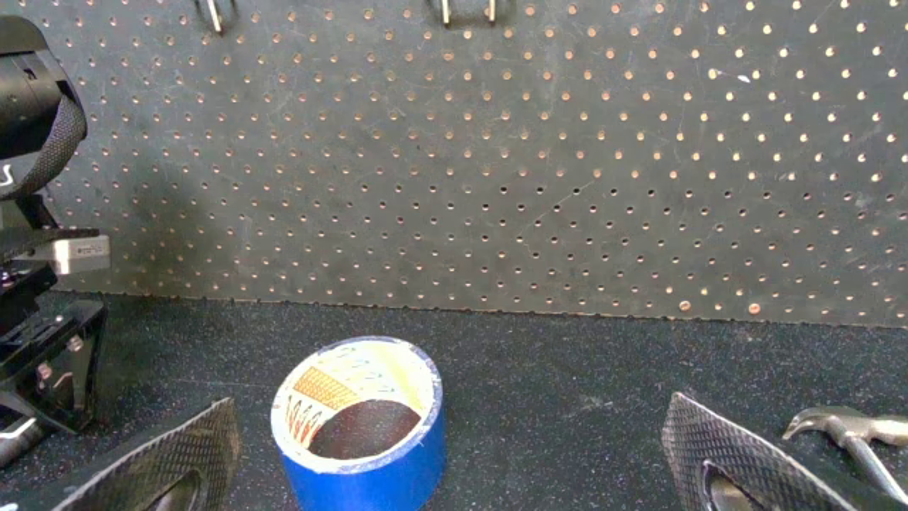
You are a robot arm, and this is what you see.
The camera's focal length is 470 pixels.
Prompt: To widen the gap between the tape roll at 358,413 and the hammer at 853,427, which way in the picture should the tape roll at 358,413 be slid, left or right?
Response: Left

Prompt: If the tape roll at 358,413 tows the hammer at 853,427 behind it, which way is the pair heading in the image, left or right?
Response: Left

